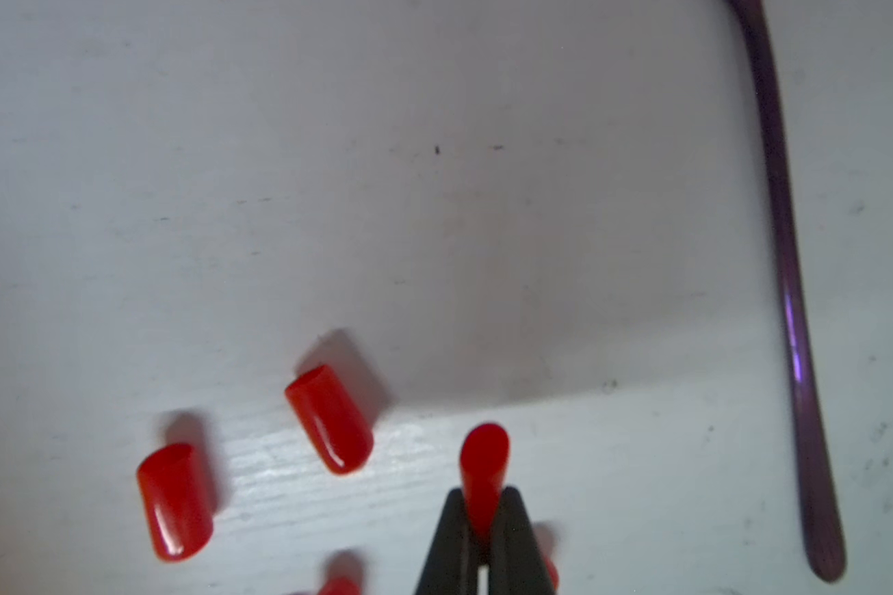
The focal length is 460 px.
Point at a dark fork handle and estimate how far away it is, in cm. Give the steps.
Pixel: (820, 518)
Opposite edges: (746, 3), (830, 582)
Span in the image = √((830 - 746)² + (582 - 3)²) = 585 px
Physical span ≈ 15.2 cm
Distance = focal length × physical span / span in the image = 460 × 15.2 / 585 = 12.0 cm
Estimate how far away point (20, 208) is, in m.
0.094
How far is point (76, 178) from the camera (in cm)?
9.4
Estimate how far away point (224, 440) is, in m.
0.109
